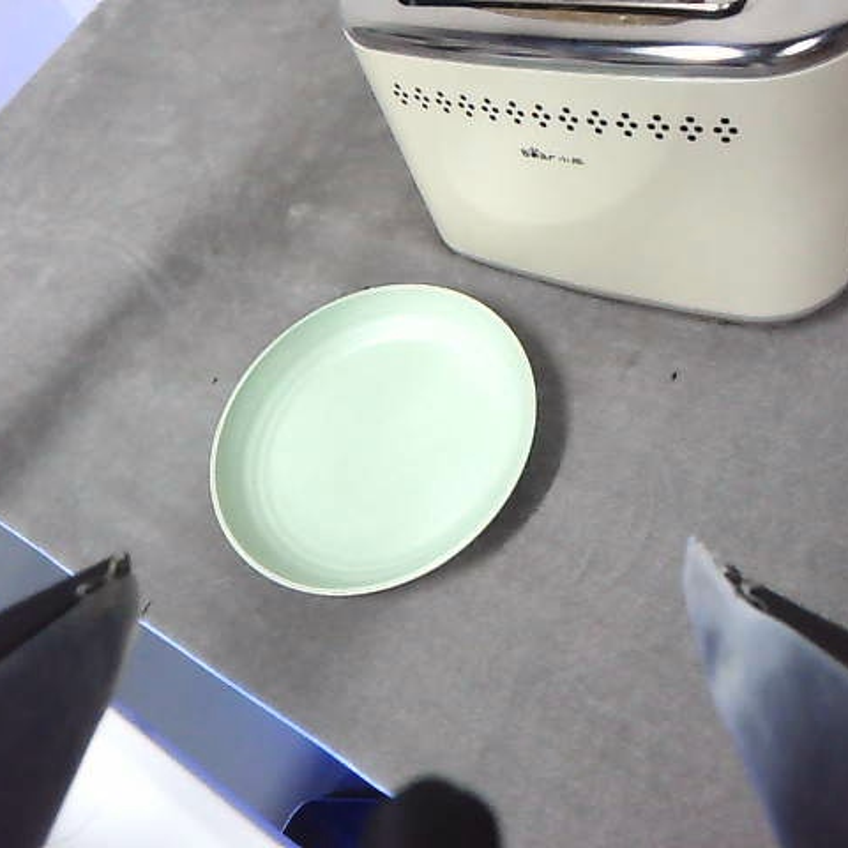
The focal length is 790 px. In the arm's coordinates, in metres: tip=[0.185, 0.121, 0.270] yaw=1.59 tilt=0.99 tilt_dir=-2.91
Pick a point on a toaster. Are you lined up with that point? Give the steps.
Toaster: at (681, 154)
Where the gripper would land if it went straight down: (595, 809)
Offset right in the picture ≈ 0.076 m
Offset up in the picture ≈ 0.224 m
Picture right, in the arm's axes = (cos(yaw), sin(yaw)) = (cos(1.59), sin(1.59)) = (-0.019, 1.000)
Picture up, in the arm's axes = (-sin(yaw), cos(yaw)) = (-1.000, -0.019)
Move = offset right * picture right + offset up * picture up = 0.076 * (-0.019, 1.000) + 0.224 * (-1.000, -0.019) = (-0.225, 0.072) m
New position = tip + move = (0.185, 0.121) + (-0.225, 0.072) = (-0.040, 0.193) m
Length of the move = sqrt((-0.225)^2 + 0.072^2) = 0.236 m
Lined up (within 0.02 m)? 0.236 >= 0.02, so no
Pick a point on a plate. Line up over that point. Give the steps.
Plate: at (371, 446)
Where the gripper would land if it went straight down: (595, 809)
Offset right in the picture ≈ -0.106 m
Offset up in the picture ≈ 0.194 m
Picture right, in the arm's axes = (cos(yaw), sin(yaw)) = (cos(1.59), sin(1.59)) = (-0.019, 1.000)
Picture up, in the arm's axes = (-sin(yaw), cos(yaw)) = (-1.000, -0.019)
Move = offset right * picture right + offset up * picture up = -0.106 * (-0.019, 1.000) + 0.194 * (-1.000, -0.019) = (-0.192, -0.110) m
New position = tip + move = (0.185, 0.121) + (-0.192, -0.110) = (-0.007, 0.011) m
Length of the move = sqrt((-0.192)^2 + (-0.110)^2) = 0.221 m
Lined up already (within 0.02 m)? 0.221 >= 0.02, so no
